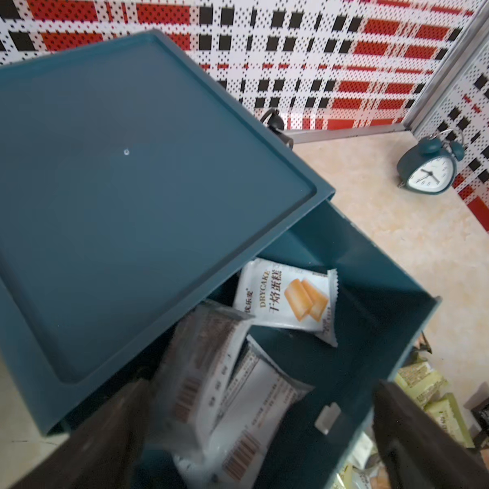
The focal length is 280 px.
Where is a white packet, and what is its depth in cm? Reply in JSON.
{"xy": [290, 296], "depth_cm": 20.3}
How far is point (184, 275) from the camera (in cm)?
14.1
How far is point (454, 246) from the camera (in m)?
0.495
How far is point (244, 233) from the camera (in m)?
0.160
